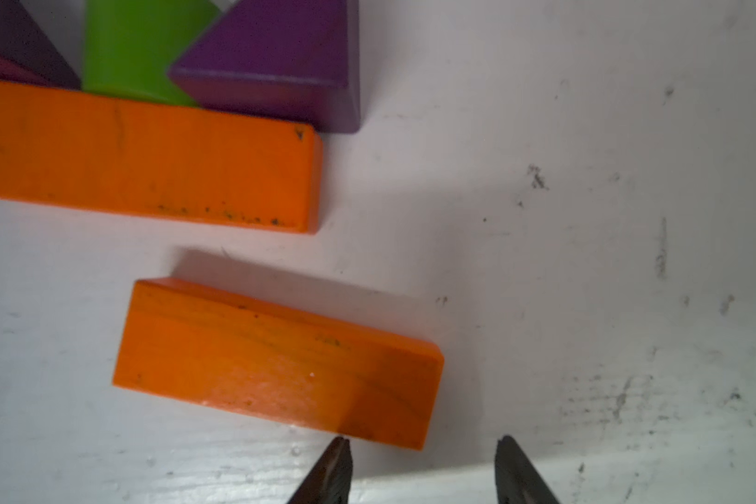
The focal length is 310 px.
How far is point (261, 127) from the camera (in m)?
0.086
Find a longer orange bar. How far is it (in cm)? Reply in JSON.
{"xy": [144, 154], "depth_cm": 8.3}
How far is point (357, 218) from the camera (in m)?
0.104
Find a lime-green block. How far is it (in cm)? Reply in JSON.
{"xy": [135, 47], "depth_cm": 8.3}
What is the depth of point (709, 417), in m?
0.122
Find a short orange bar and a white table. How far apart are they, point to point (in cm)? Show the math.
Short orange bar: at (274, 358), depth ≈ 8.8 cm
White table: at (608, 242), depth ≈ 11.4 cm
Offset in the image plane ≈ 11.5 cm
Depth offset = 11.4 − 8.8 = 2.6 cm
Straight-line distance = √(offset in the image plane² + depth offset²) = √(11.5² + 2.6²) = 11.8 cm
